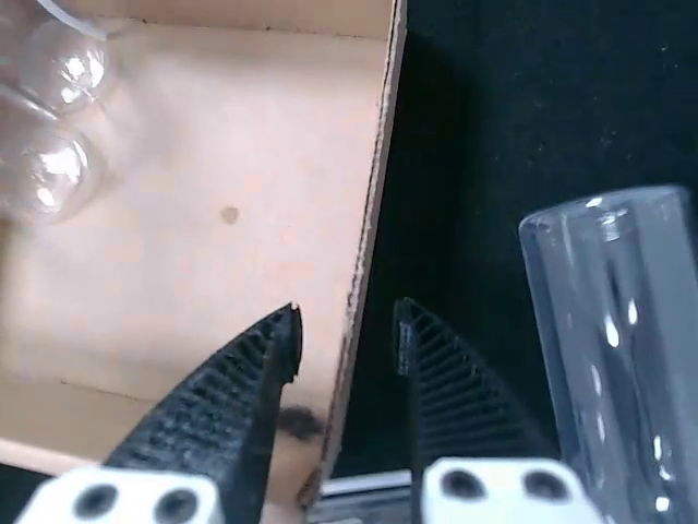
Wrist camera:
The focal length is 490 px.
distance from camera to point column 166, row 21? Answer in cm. About 19 cm.
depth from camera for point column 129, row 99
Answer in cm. About 19 cm.
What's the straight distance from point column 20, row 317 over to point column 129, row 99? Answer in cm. About 9 cm.
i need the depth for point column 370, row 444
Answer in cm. About 16 cm.
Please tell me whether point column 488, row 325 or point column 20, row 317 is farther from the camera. Point column 20, row 317.
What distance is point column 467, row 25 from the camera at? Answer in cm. About 17 cm.
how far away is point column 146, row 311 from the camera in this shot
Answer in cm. About 18 cm.
